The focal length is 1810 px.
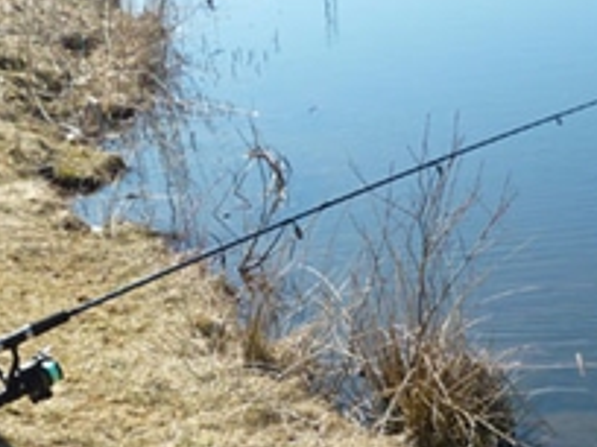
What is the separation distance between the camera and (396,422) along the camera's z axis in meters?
5.50

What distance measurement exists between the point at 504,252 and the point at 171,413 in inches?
103

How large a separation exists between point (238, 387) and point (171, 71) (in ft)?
18.2

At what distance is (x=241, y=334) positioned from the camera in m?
5.92

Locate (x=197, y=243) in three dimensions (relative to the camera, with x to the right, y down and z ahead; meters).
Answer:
(-0.40, 0.08, 7.21)

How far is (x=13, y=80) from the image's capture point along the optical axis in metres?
9.62

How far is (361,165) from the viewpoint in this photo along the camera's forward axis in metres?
8.87

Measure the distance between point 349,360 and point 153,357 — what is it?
625mm

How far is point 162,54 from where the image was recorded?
10869 millimetres

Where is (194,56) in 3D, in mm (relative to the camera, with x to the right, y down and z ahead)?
(-664, -1062, 11594)

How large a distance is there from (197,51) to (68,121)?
8.56 ft

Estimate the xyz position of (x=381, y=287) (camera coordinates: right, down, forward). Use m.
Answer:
(0.27, 0.21, 5.88)

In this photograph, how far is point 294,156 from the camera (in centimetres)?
917

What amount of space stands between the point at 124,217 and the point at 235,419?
244 centimetres

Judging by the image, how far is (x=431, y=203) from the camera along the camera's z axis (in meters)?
6.50

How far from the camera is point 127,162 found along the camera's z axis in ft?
28.7

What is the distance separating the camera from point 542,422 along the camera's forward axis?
587cm
